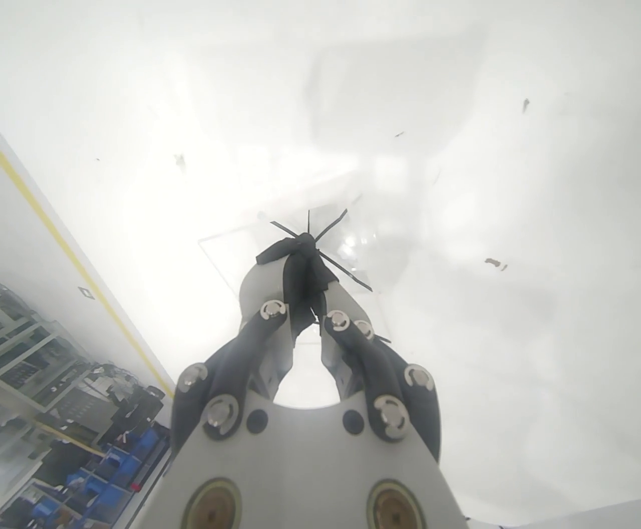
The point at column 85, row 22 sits 125 mm from the camera.
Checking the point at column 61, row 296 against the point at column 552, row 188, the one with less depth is the point at column 552, row 188.
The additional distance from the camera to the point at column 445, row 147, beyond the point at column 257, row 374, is 31 mm.
